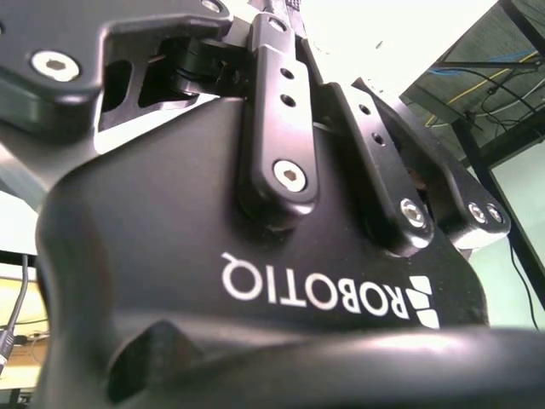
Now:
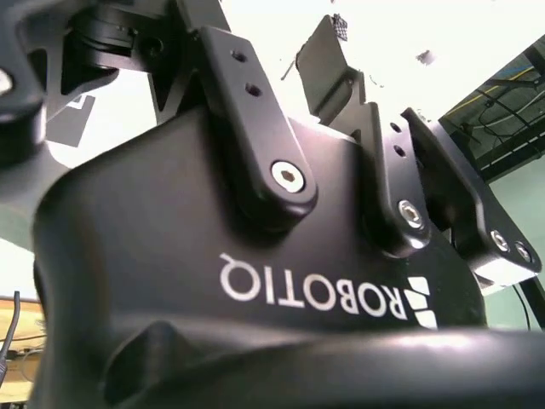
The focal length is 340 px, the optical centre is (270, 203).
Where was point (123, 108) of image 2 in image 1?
hidden
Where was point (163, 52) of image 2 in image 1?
moved
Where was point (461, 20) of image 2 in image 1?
out of view
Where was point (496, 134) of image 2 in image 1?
[499, 121]
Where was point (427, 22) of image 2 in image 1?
out of view
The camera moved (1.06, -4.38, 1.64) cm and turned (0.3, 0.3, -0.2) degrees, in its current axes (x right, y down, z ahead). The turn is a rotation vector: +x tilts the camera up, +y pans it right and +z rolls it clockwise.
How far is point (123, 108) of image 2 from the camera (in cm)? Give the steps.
Match in image 1: hidden, so can't triangulate
Depth ≈ 20.8 cm
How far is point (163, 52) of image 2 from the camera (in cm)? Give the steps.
Match in image 1: it moved, so can't triangulate
Depth ≈ 11.6 cm
